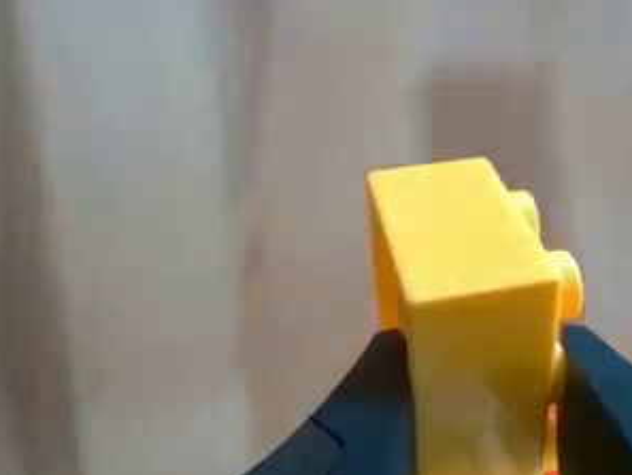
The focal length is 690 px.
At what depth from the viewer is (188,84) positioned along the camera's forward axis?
6.21 inches

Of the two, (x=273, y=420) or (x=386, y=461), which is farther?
(x=273, y=420)

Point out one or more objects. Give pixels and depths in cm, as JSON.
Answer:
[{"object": "yellow block", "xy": [460, 318], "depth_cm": 8.7}]

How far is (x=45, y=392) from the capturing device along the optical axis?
15.4 centimetres

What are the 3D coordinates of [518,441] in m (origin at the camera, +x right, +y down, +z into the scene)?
(0.030, 0.030, 0.098)

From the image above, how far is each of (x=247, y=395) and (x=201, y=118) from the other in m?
0.07

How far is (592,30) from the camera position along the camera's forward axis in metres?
0.18

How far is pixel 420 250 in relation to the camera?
0.09 metres

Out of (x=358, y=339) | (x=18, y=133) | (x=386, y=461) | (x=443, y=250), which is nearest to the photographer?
(x=386, y=461)

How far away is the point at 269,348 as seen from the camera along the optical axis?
166 millimetres

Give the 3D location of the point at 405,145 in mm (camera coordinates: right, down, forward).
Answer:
(23, -23, 172)

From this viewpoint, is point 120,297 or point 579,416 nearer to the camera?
point 579,416

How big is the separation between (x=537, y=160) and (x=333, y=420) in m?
0.13

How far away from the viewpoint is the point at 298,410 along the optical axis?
0.17 m

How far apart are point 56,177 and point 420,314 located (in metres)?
0.10

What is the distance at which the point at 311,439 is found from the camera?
71 mm

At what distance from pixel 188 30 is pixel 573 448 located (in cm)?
12.0

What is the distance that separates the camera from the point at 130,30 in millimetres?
154
